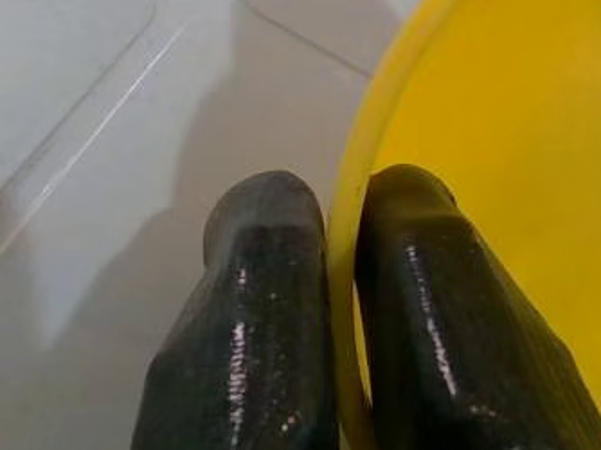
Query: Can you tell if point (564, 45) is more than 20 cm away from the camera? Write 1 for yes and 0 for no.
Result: 0
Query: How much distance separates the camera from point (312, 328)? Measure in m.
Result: 0.067
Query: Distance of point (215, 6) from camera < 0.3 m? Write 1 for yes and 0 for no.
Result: 1
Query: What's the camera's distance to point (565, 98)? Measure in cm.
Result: 12.1
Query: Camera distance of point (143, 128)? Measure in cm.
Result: 11.7
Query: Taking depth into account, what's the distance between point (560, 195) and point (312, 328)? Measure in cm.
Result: 7.2
